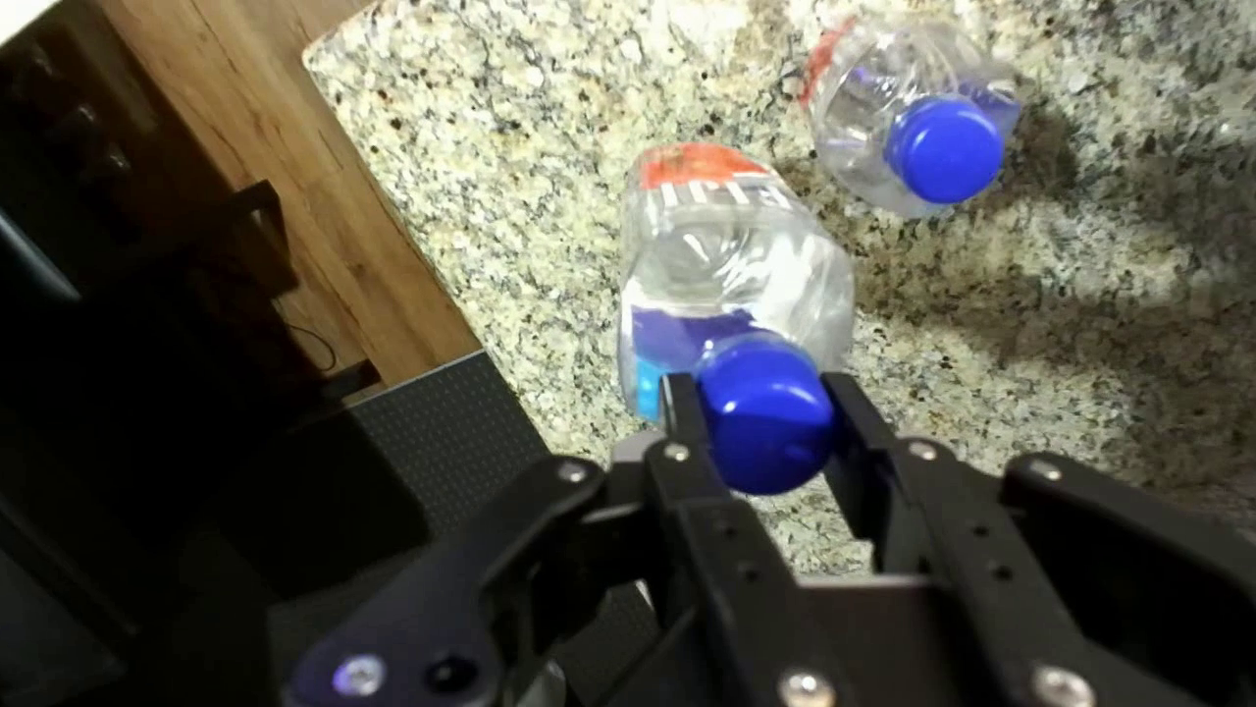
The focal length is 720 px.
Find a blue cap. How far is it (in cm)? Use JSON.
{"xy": [944, 145], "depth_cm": 21.8}
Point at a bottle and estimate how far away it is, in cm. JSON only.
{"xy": [739, 278], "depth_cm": 18.8}
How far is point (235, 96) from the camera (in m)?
1.28
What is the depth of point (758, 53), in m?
0.38
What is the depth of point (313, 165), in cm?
132.7
